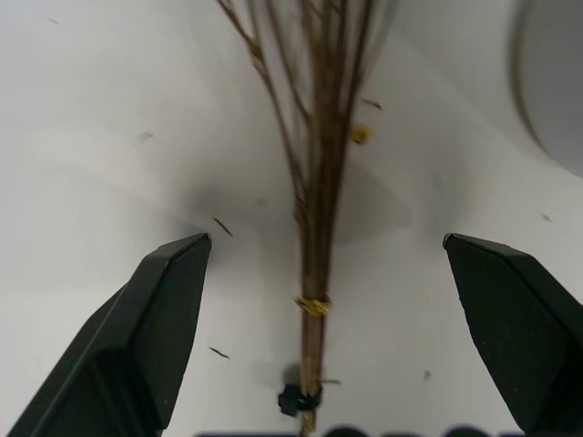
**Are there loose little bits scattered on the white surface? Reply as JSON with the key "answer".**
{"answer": "yes"}

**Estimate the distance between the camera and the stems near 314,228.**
10.5 cm

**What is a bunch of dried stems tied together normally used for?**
It is normally used as decoration.

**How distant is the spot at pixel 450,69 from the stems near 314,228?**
6.1 cm

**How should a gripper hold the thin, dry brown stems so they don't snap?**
Gently, with light pressure

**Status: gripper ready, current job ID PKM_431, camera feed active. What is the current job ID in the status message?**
The current job ID is PKM_431.

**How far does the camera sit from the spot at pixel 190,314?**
8.6 cm

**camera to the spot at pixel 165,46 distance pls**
9.3 cm

